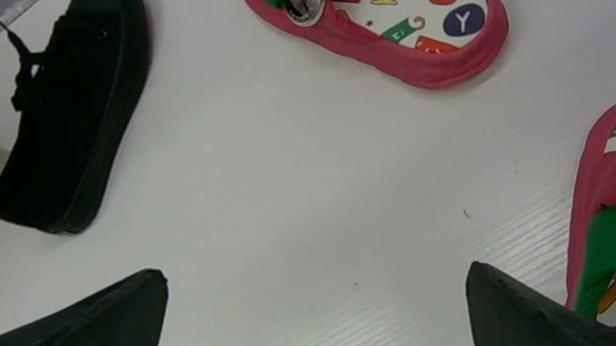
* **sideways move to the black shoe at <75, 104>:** Left 8.5 inches
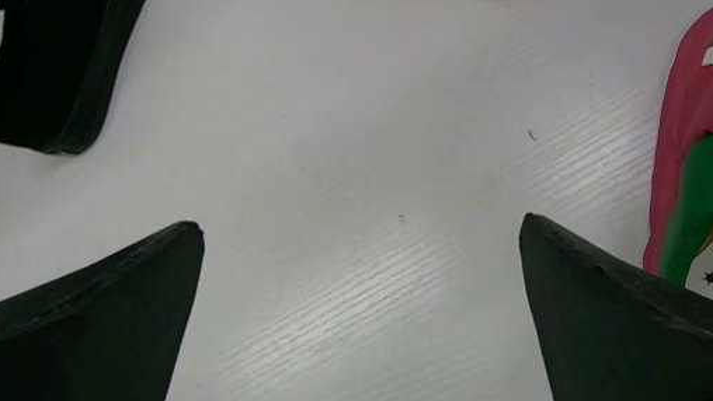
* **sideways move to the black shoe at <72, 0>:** Left 8.5 inches
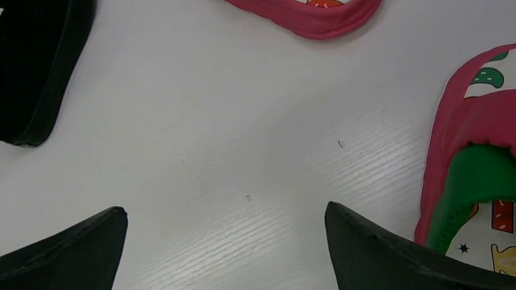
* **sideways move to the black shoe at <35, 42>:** Left 8.2 inches
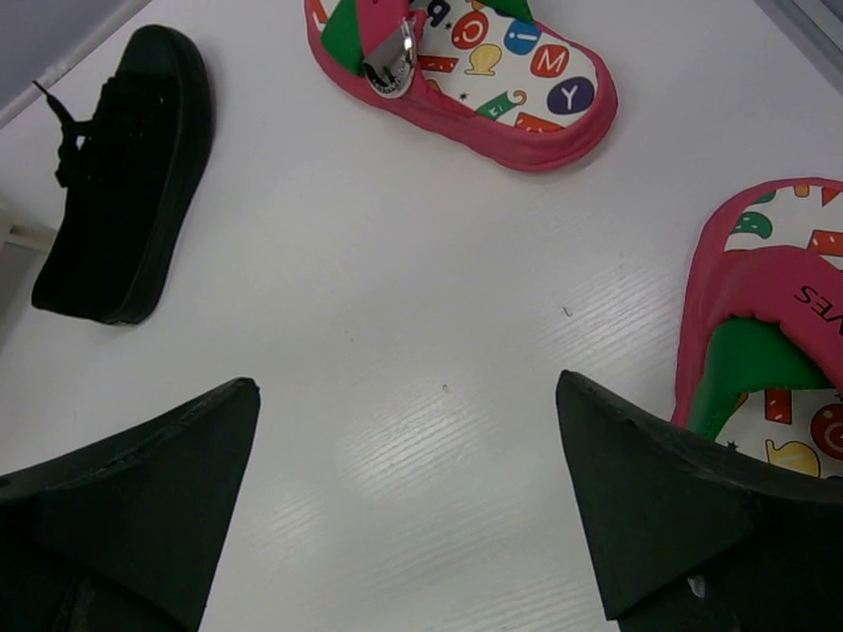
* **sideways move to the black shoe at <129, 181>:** Left 8.6 inches
